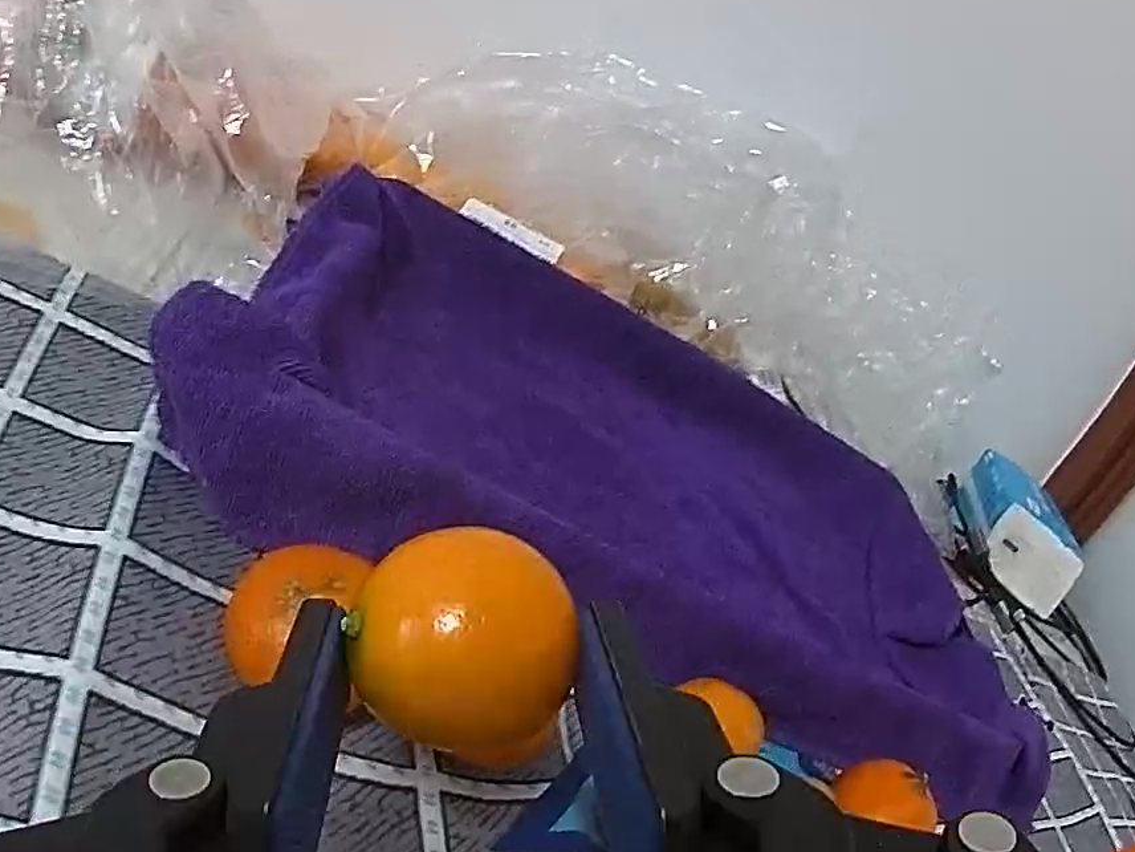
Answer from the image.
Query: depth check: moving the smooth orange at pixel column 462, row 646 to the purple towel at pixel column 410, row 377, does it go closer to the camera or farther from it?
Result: farther
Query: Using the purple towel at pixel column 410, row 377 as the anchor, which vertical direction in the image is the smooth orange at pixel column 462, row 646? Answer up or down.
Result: down
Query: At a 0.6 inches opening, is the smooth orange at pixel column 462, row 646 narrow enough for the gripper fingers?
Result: No
